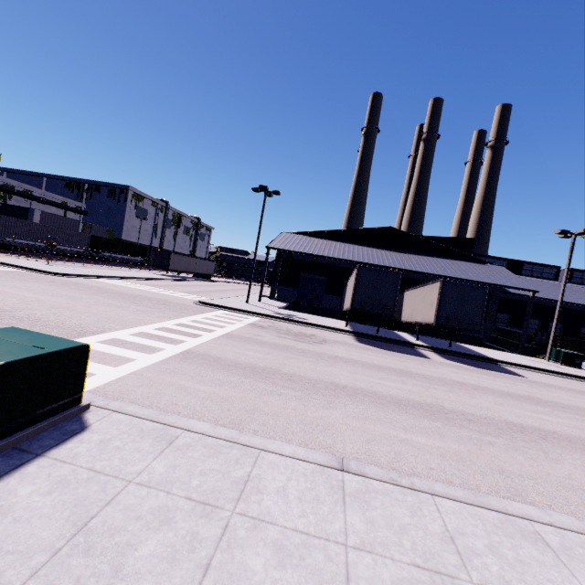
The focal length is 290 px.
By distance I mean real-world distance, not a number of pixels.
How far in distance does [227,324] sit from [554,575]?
14.1 metres

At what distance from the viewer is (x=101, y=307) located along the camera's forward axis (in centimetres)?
1413

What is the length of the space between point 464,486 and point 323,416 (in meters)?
2.82

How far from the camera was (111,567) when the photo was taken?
8.04 ft

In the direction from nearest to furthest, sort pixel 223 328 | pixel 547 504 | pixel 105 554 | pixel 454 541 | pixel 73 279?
pixel 105 554 → pixel 454 541 → pixel 547 504 → pixel 223 328 → pixel 73 279

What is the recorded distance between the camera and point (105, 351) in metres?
8.27

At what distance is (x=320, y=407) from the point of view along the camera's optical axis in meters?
7.08

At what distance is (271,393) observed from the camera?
7.39 metres

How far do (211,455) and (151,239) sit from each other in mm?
74427

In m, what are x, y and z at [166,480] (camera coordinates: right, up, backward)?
(-1.51, -2.26, -3.52)

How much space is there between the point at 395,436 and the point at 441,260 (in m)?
28.3

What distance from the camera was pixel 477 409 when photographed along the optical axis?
29.3 feet

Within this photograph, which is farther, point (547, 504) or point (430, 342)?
point (430, 342)

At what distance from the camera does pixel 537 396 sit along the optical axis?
11984 millimetres

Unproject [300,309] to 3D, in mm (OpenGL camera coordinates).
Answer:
(905, -1969, -34062)

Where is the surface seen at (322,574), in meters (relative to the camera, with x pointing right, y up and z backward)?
(0.28, -2.61, -2.71)

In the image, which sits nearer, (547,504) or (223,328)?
(547,504)

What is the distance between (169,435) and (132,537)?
1.72 metres

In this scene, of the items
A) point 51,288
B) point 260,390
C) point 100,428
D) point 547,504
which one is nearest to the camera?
point 100,428

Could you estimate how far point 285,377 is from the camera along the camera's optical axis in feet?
28.9

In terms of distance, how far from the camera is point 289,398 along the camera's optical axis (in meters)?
7.24

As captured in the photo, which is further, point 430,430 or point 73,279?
point 73,279

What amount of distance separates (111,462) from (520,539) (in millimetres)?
5119
